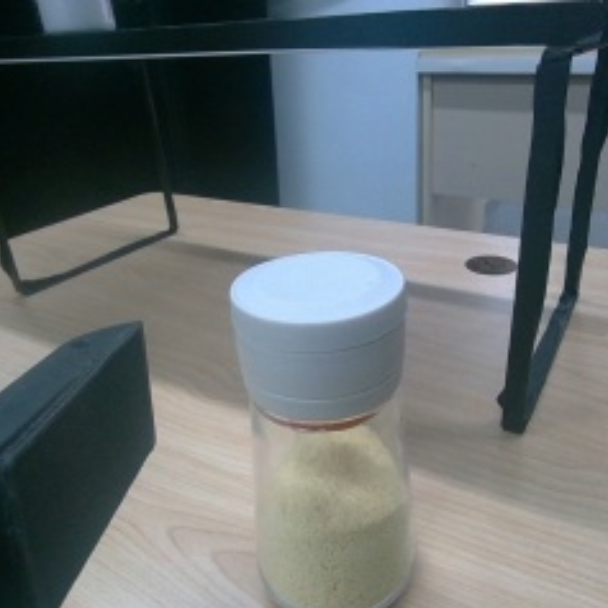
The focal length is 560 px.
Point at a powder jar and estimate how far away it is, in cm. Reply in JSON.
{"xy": [329, 437], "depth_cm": 21.5}
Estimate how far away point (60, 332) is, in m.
0.544
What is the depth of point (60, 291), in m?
0.641
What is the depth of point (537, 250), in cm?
30.2
